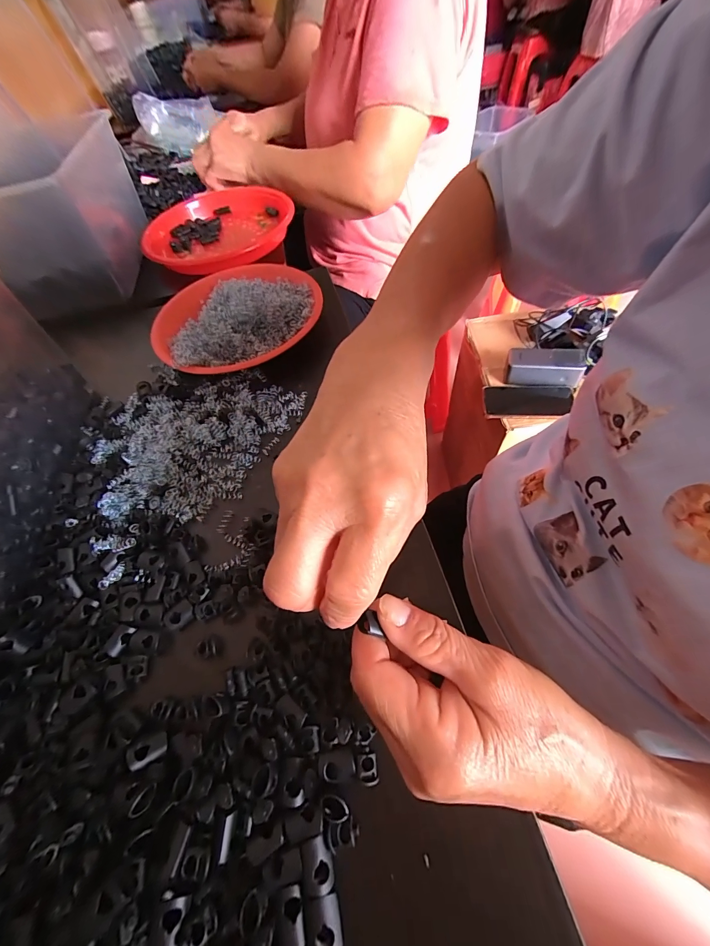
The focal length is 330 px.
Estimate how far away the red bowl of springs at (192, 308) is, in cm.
37.8
